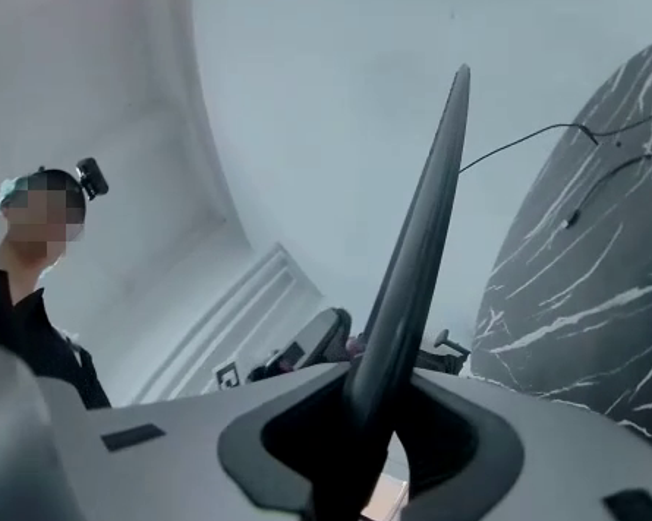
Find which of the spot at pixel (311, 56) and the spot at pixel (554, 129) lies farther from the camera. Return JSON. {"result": "spot at pixel (311, 56)"}
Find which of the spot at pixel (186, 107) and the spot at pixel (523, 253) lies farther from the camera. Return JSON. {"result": "spot at pixel (186, 107)"}
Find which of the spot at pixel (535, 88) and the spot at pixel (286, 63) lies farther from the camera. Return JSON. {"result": "spot at pixel (286, 63)"}
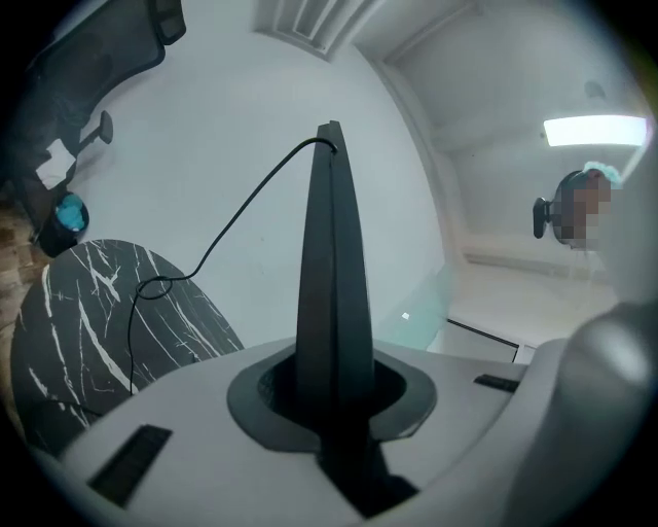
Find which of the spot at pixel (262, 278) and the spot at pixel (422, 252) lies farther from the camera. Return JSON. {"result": "spot at pixel (422, 252)"}
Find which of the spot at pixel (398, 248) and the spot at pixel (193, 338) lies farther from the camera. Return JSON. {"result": "spot at pixel (398, 248)"}
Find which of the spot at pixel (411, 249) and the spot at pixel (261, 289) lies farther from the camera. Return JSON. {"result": "spot at pixel (411, 249)"}
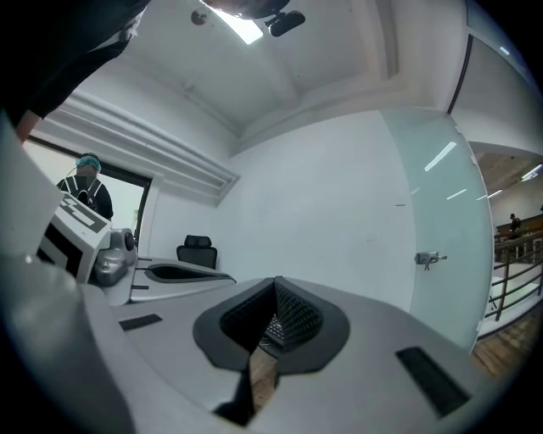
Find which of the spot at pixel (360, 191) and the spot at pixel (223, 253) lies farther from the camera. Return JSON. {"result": "spot at pixel (223, 253)"}
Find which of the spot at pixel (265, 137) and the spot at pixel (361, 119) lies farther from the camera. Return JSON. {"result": "spot at pixel (265, 137)"}
